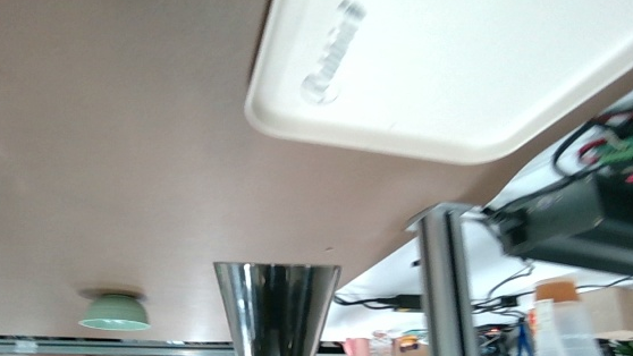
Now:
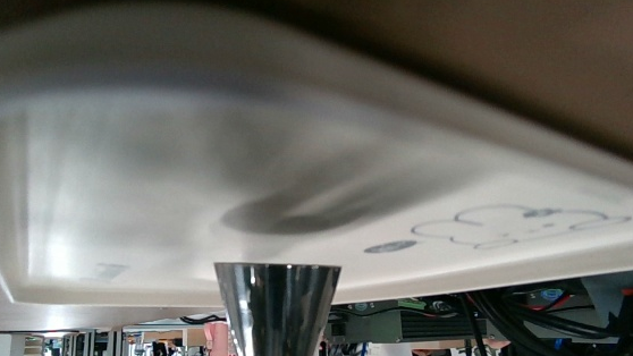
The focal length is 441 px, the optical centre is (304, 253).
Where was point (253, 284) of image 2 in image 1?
moved
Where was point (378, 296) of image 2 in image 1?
[594, 84]
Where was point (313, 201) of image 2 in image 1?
out of view
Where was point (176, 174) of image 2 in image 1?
out of view
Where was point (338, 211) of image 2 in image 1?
out of view
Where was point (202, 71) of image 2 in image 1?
out of view
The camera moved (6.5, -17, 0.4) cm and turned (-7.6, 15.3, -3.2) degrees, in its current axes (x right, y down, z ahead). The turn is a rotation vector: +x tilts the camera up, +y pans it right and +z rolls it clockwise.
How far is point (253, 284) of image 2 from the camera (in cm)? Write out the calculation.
In image 1: it moved, so can't triangulate
Depth ≈ 12.1 cm
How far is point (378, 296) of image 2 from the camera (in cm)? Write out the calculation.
In image 1: (594, 84)
Lens distortion: small
Without the rotation = (594, 84) rotated by (7.6, -15.3, 3.2) degrees = (467, 53)
Parallax in y = 53 - 296 = -243 px
Pixels from centre = 53 - 253 = -200 px
Depth = (focal length · move down - pixels from centre · move ahead) / parallax = (441 · (-17) - (-200) · 0.4) / (-243) = (-7497 - (-80)) / (-243) = -7417 / (-243) = 30.5 cm
